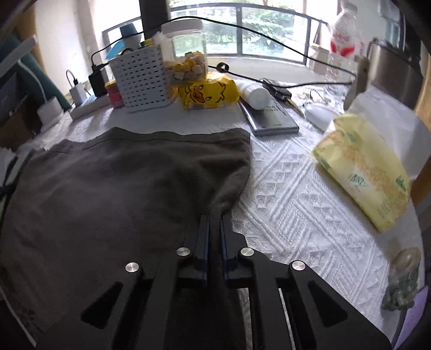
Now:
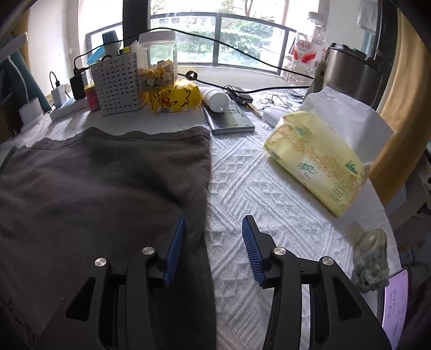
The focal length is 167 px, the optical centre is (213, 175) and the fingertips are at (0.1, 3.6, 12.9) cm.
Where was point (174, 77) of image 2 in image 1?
[205, 70]
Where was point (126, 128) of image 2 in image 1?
[154, 127]
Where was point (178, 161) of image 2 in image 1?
[214, 167]
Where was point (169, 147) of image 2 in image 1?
[203, 150]
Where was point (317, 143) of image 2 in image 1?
[368, 152]
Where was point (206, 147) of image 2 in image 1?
[246, 152]
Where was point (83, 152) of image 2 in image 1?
[106, 155]
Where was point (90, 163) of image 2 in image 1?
[114, 168]
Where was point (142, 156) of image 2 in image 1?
[173, 160]
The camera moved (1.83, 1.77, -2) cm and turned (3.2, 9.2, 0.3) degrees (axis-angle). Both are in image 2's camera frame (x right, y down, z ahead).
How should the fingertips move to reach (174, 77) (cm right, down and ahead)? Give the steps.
In image 1: (205, 70)
Lens distortion: too large to triangulate
Depth by eye ≈ 24.2 cm
Right of the camera ≈ -6.7 cm
Down from the camera ≈ -16.7 cm
Offset = (right, down, depth) - fingertips = (-6.7, -16.7, 24.2) - (0.1, 3.6, 12.9) = (-6.8, -20.3, 11.3) cm
Between the fingers? no
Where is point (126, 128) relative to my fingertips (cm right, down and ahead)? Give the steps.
In image 1: (154, 127)
Lens distortion: too large to triangulate
Depth by eye ≈ 22.9 cm
Right of the camera ≈ -13.7 cm
Down from the camera ≈ -7.4 cm
Offset = (right, down, depth) - fingertips = (-13.7, -7.4, 22.9) - (0.1, 3.6, 12.9) = (-13.8, -11.0, 10.0) cm
Between the fingers? no
